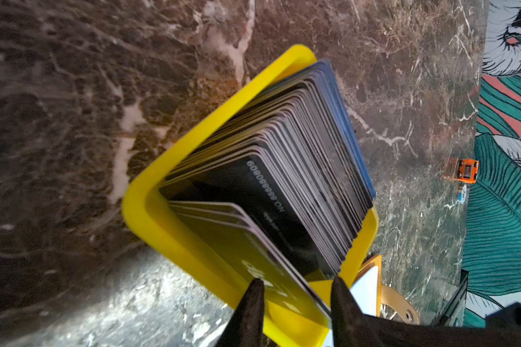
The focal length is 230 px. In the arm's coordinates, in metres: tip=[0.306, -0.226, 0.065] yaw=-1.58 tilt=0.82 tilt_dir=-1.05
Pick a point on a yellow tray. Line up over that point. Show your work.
Yellow tray: at (153, 222)
Spot straight below the gripper: (292, 291)
Offset right in the image ≈ -0.045 m
Offset up in the image ≈ 0.036 m
Image right, in the arm's axes = (cos(yaw), sin(yaw)) = (cos(-1.58), sin(-1.58)) = (-0.009, -1.000)
Image up, in the arm's axes = (-sin(yaw), cos(yaw)) = (1.000, -0.009)
Move = offset right × image right + offset up × image up = -0.045 × (-0.009, -1.000) + 0.036 × (1.000, -0.009) = (0.036, 0.045) m
Goal = tip + move = (0.306, -0.226) + (0.036, 0.045) = (0.342, -0.181) m
Distance to move = √(0.036² + 0.045²) = 0.058 m
Lined up before the move (within 0.02 m)? 0.058 ≥ 0.02, so no
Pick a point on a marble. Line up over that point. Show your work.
Marble: at (115, 51)
Spot straight below the gripper: (292, 291)
Offset right in the image ≈ -0.048 m
Offset up in the image ≈ 0.092 m
Image right, in the arm's axes = (cos(yaw), sin(yaw)) = (cos(-1.58), sin(-1.58)) = (-0.009, -1.000)
Image up, in the arm's axes = (-sin(yaw), cos(yaw)) = (1.000, -0.009)
Move = offset right × image right + offset up × image up = -0.048 × (-0.009, -1.000) + 0.092 × (1.000, -0.009) = (0.092, 0.047) m
Goal = tip + move = (0.306, -0.226) + (0.092, 0.047) = (0.398, -0.179) m
Distance to move = √(0.092² + 0.047²) = 0.103 m
Lined up before the move (within 0.02 m)? 0.103 ≥ 0.02, so no
